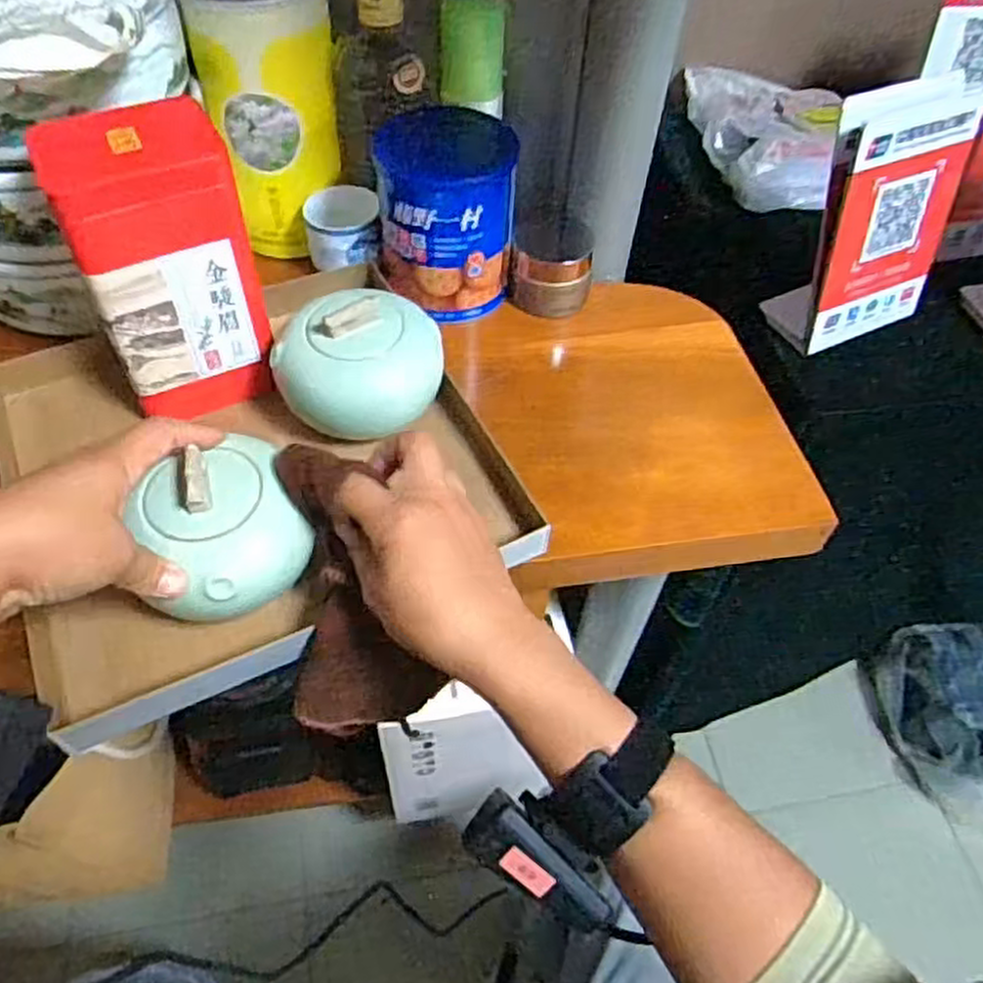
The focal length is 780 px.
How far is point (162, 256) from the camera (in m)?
0.443
